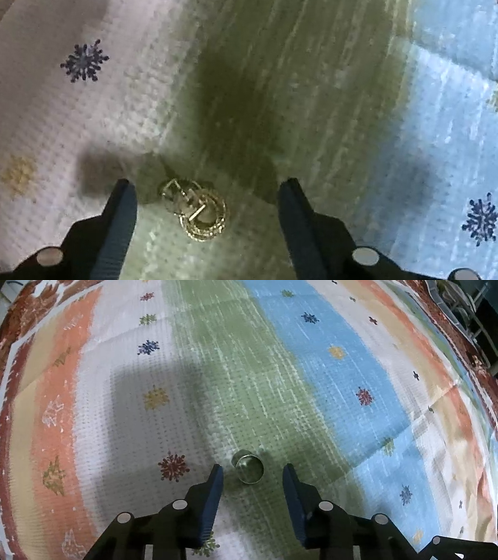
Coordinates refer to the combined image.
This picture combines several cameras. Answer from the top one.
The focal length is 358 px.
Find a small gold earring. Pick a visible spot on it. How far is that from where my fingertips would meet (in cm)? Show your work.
Where the fingertips would meet: pixel (212, 200), depth ~ 12.9 cm
Small gold earring: pixel (196, 209), depth ~ 13.1 cm
Ahead = object depth - fingertip depth = 13.1 - 12.9 = 0.2 cm
Right of the fingertips ~ -0.6 cm
Down from the fingertips ~ 0.4 cm
Distance = sqrt(ahead**2 + right**2 + down**2) = sqrt(0.2**2 + (-0.6)**2 + 0.4**2) = 0.7 cm
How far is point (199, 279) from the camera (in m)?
0.123
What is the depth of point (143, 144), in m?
0.140
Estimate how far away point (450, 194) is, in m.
0.119
